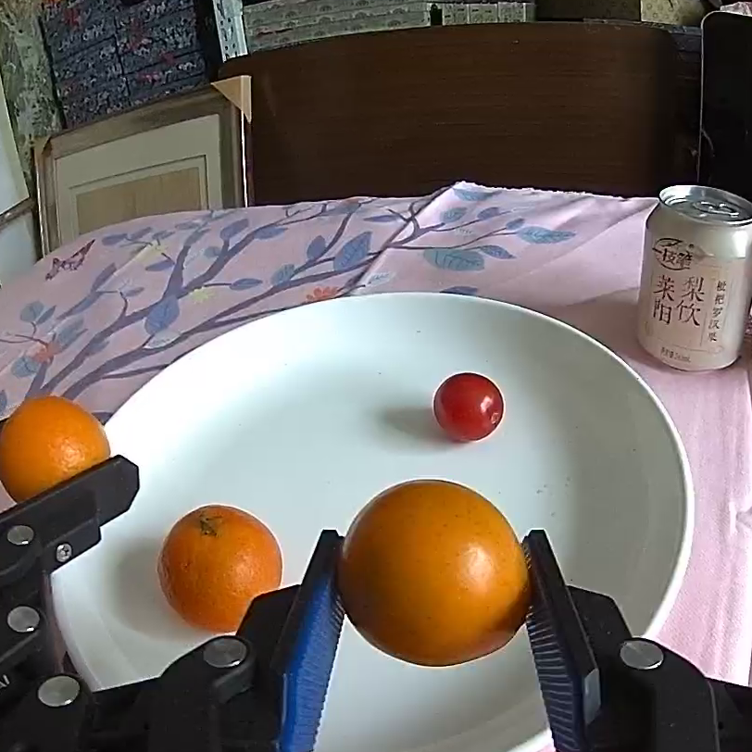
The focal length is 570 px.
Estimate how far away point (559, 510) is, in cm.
22.3
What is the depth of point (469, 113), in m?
0.945
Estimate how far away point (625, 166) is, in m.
0.929
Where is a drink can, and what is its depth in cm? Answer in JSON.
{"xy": [701, 254], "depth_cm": 24.8}
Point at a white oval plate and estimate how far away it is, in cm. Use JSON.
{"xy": [294, 417], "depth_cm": 28.1}
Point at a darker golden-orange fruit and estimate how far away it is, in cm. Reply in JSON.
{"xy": [433, 580], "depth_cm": 9.5}
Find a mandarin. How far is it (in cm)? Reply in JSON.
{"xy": [53, 437], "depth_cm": 13.2}
